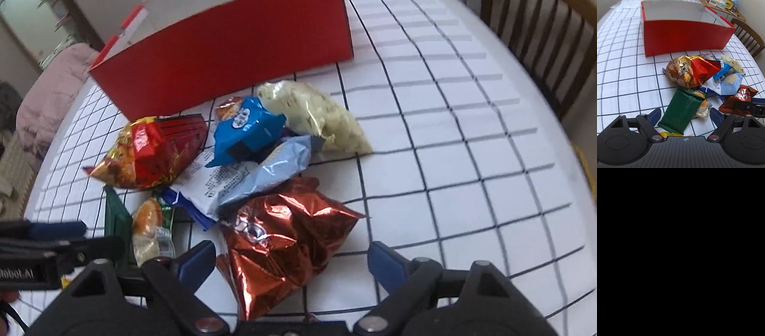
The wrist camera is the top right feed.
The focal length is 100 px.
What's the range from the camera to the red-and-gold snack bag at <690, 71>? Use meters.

0.166 meters

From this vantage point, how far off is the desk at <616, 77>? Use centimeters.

19.6 centimeters

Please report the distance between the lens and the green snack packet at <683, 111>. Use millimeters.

160 millimeters

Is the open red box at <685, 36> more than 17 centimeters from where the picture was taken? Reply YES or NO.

YES

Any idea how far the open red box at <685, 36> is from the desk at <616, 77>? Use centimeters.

20.0 centimeters

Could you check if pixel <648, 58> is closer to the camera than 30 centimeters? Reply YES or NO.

YES

